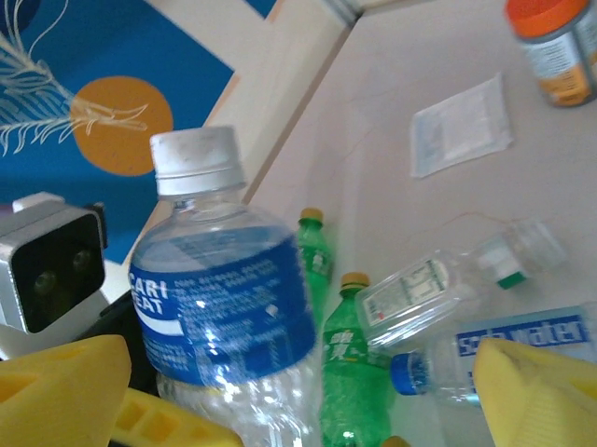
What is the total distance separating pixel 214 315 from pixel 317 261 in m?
0.301

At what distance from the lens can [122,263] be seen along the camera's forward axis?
662mm

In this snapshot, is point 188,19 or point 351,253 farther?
point 188,19

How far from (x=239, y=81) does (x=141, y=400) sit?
2.068 ft

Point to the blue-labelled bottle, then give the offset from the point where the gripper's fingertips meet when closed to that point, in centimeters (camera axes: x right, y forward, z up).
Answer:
(218, 298), offset (-2.6, 2.2, 1.0)

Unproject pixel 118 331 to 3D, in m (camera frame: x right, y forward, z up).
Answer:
(-0.086, 0.175, -0.052)

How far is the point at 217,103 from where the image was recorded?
0.662 metres

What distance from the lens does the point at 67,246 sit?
0.150 metres

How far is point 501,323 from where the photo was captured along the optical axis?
0.241 metres

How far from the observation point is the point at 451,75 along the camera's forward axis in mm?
443

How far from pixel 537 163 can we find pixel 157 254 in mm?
335

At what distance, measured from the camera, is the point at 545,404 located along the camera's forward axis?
0.068m

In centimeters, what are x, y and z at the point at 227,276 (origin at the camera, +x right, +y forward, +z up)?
(-2.2, 11.6, -1.7)

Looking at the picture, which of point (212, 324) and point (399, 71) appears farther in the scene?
point (399, 71)

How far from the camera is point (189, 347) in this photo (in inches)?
4.74

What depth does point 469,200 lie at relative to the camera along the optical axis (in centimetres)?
35.7

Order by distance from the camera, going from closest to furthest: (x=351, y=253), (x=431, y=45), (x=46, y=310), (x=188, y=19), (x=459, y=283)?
(x=46, y=310) < (x=459, y=283) < (x=351, y=253) < (x=431, y=45) < (x=188, y=19)

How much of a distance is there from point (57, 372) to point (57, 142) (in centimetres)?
60.0
